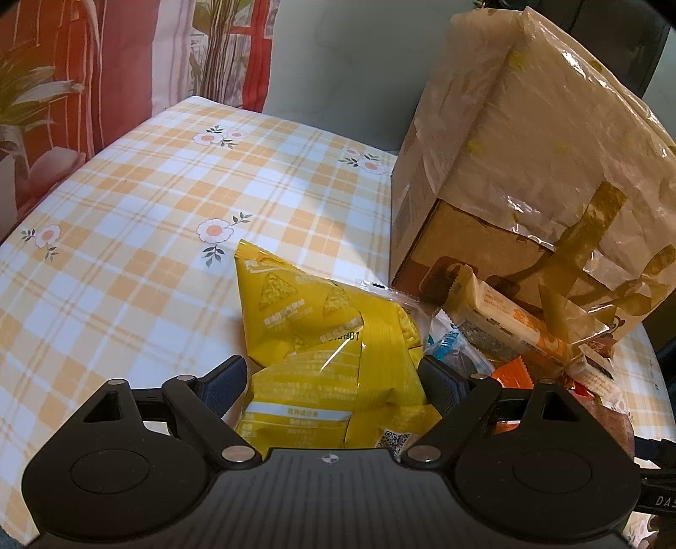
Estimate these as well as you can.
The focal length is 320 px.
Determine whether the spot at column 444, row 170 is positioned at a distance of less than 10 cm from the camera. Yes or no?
no
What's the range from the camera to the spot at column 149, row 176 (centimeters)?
27.1
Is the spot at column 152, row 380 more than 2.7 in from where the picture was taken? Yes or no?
yes
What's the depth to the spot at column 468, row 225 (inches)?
7.4
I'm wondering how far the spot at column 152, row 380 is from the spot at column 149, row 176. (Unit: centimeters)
21.5
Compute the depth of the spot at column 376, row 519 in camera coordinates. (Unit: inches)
1.7
